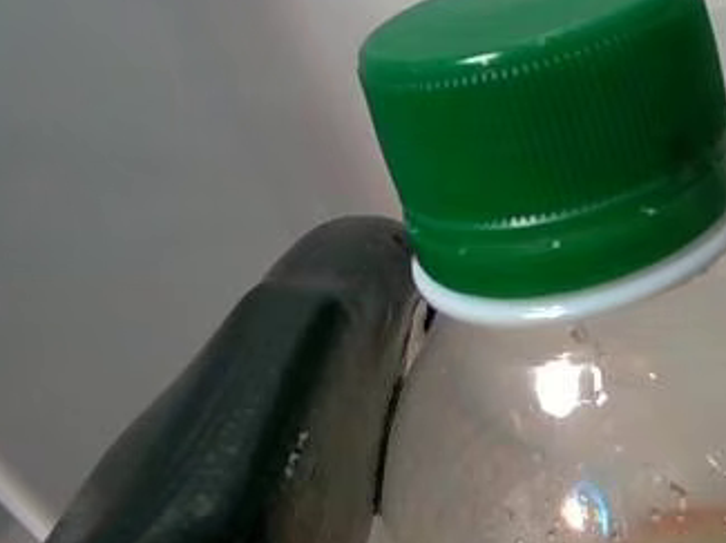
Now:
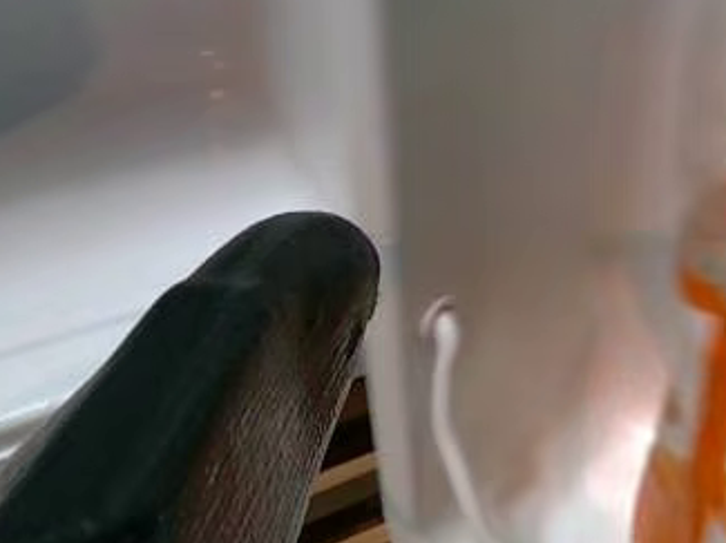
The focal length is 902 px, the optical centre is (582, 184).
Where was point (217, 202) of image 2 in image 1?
hidden
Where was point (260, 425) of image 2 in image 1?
on the gripper
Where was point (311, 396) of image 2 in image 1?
on the gripper
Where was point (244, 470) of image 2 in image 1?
on the gripper
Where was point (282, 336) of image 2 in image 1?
on the gripper
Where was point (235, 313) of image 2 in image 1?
on the gripper
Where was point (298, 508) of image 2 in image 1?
on the gripper
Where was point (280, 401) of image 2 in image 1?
on the gripper
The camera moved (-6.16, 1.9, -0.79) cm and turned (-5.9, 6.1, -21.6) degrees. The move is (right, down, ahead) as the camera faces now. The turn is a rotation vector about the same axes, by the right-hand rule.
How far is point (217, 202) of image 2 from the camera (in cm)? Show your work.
Match in image 1: hidden, so can't triangulate
Depth by eye ≈ 35.4 cm
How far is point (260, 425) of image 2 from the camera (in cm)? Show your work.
Match in image 1: it moves with the camera, so can't triangulate
Depth by eye ≈ 7.1 cm
